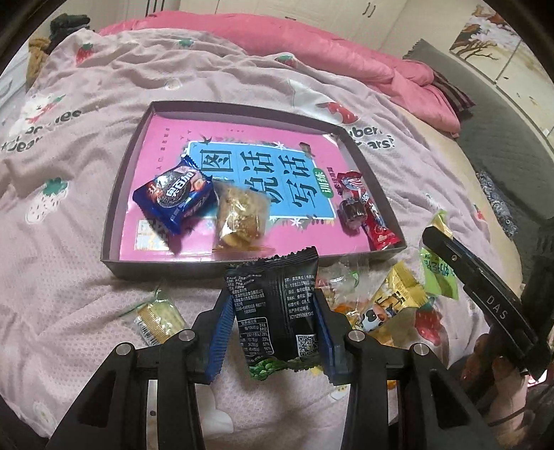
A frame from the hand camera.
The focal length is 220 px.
Query: Say which is more distant from the camera: the spot at (346, 339) or the spot at (223, 167).
Result: The spot at (223, 167)
Query: Find the distance between the spot at (223, 167) and the spot at (346, 339). Measure in centimetres.
Result: 21.6 centimeters
Query: Camera-to-spot at (108, 144) range (centimetres)?
Result: 19.0 centimeters
Query: Is the spot at (199, 179) further back in the scene than the spot at (461, 272)?
Result: Yes
Query: Camera-wise, the spot at (147, 243) or the spot at (146, 73), which is closer?
Result: The spot at (147, 243)
